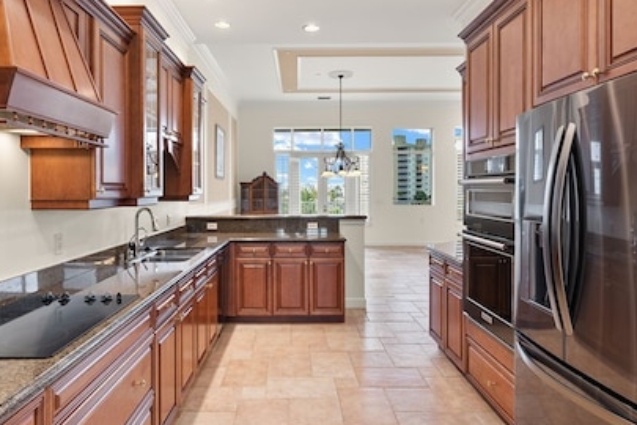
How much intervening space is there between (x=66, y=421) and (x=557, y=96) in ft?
8.31

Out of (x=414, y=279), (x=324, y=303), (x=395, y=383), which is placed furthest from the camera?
(x=414, y=279)

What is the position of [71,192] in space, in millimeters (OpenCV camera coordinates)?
(-1268, -102, 2176)

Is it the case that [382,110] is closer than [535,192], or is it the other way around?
[535,192]

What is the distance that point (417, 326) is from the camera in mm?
4883

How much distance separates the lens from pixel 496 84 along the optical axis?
2918mm

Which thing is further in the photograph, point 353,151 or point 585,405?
point 353,151

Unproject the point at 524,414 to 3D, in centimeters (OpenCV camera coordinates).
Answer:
(101, 100, 227)

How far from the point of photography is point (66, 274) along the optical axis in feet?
7.83

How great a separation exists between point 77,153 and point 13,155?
0.29 meters

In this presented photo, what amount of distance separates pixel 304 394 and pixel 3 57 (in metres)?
2.77

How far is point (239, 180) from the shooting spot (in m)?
10.2

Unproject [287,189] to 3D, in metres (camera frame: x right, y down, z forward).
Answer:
(-0.78, -0.56, 10.51)

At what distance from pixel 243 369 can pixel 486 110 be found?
2.72 m

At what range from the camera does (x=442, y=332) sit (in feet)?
12.8

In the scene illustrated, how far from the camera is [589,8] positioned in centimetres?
201

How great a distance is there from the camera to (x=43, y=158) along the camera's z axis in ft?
7.06

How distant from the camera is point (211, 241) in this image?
177 inches

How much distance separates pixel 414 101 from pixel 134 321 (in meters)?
9.35

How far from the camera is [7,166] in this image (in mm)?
1954

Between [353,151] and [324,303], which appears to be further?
[353,151]

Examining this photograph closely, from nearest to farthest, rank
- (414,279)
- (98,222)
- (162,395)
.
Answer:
(162,395) → (98,222) → (414,279)

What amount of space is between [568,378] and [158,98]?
9.77 ft
